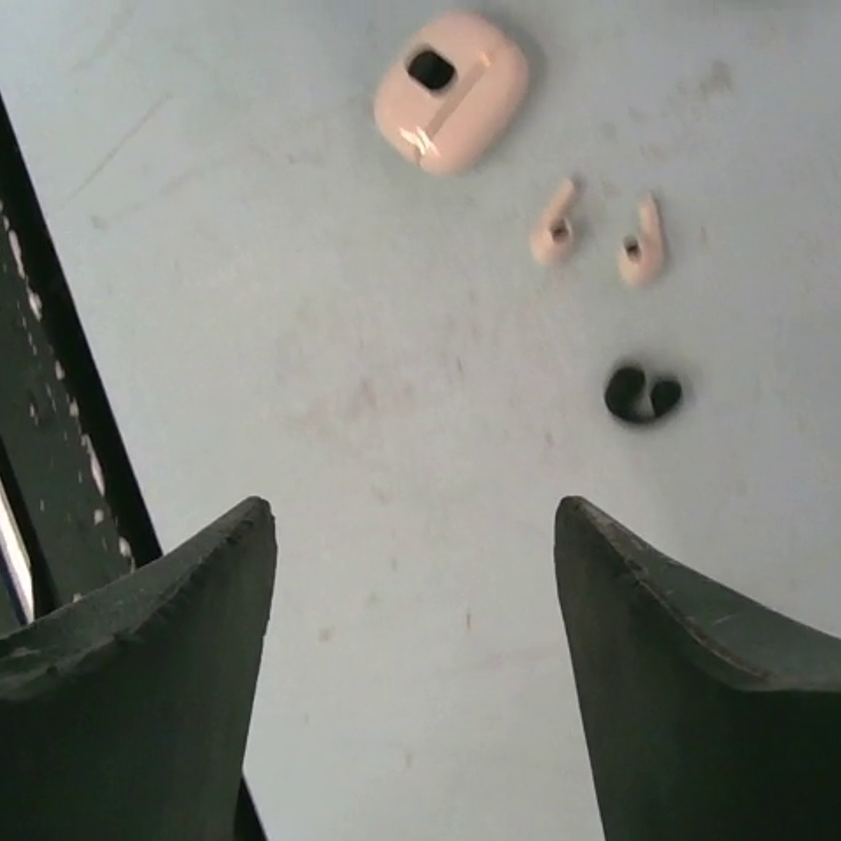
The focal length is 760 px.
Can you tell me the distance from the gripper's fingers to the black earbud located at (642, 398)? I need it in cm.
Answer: 15.0
